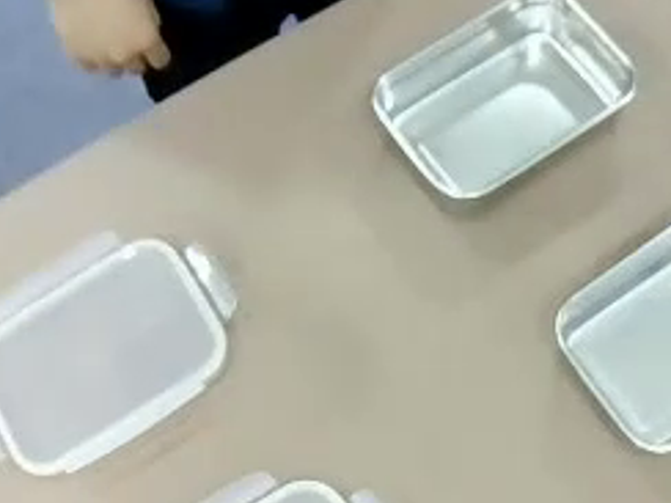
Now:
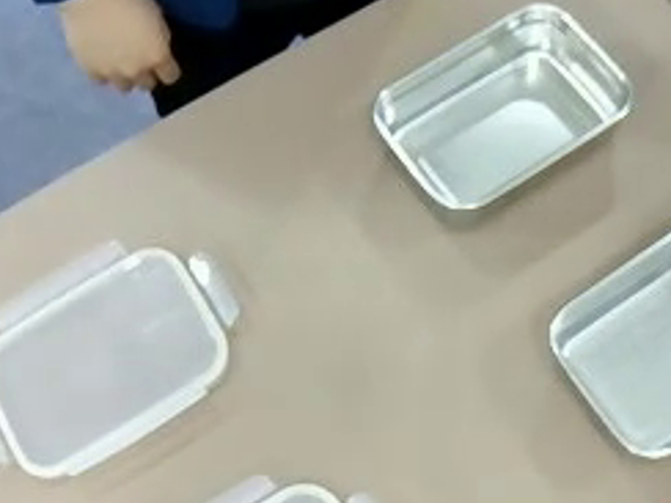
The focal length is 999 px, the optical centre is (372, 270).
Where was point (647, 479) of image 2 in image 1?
[654, 474]
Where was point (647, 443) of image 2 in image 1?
[654, 438]
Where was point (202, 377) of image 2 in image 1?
[200, 371]
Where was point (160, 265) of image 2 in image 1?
[156, 256]
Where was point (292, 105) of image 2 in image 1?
[289, 92]
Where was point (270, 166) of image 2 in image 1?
[268, 154]
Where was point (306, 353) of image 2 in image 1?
[306, 346]
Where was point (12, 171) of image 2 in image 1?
[4, 155]
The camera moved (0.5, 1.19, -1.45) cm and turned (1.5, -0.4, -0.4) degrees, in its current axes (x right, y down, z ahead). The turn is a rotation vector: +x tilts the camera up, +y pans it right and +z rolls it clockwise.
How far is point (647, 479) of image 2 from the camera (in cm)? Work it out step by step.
Same point in image 1: (654, 474)
Lens distortion: too large to triangulate
Depth: about 68.8 cm
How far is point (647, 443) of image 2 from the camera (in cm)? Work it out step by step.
Same point in image 1: (654, 438)
Lens distortion: too large to triangulate
Depth: about 69.4 cm
